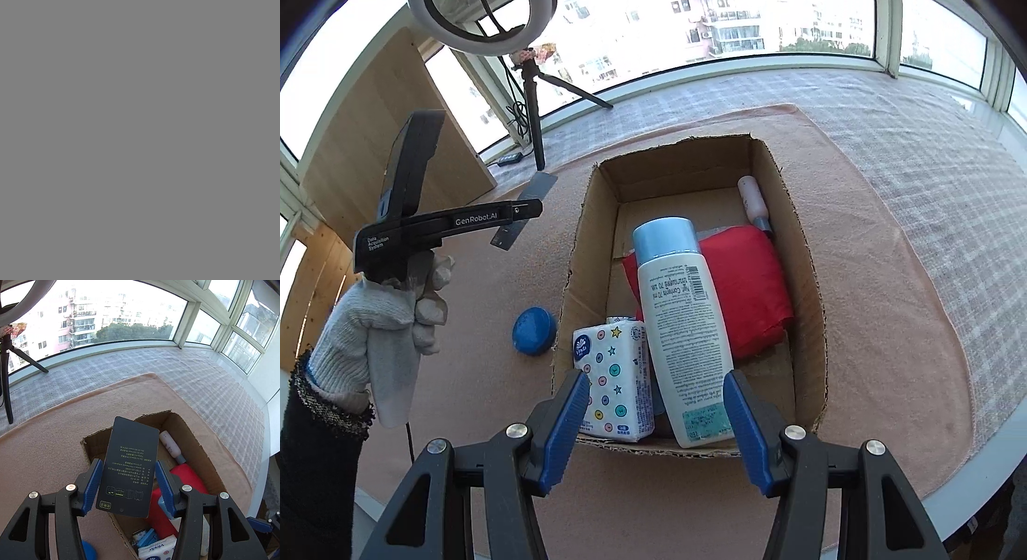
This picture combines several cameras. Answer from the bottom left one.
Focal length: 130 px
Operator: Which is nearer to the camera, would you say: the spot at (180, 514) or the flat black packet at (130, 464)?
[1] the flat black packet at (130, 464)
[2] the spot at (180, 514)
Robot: [2] the spot at (180, 514)
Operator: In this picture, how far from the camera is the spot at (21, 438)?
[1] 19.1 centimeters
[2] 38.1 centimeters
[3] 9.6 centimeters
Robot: [1] 19.1 centimeters
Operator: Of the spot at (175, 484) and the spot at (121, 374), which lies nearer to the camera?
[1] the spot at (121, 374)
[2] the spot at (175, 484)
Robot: [2] the spot at (175, 484)
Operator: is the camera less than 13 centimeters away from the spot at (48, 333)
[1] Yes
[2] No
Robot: [2] No
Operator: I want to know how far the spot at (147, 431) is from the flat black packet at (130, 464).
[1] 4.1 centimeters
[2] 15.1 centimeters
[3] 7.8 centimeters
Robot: [1] 4.1 centimeters
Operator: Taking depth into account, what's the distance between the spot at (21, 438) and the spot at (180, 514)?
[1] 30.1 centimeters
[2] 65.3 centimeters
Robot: [1] 30.1 centimeters
